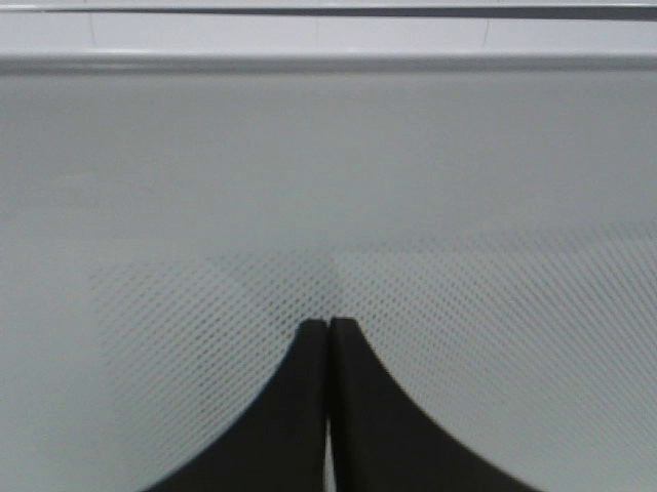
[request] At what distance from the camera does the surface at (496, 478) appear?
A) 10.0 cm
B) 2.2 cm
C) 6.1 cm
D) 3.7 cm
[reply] C
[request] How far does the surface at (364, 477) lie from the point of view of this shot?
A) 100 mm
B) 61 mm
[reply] B
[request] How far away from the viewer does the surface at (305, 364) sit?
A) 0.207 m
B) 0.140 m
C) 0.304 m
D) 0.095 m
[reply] D
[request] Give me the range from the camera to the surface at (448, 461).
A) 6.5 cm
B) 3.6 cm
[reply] A
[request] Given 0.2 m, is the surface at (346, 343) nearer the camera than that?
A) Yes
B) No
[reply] A
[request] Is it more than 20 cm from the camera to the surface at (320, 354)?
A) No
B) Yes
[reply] A
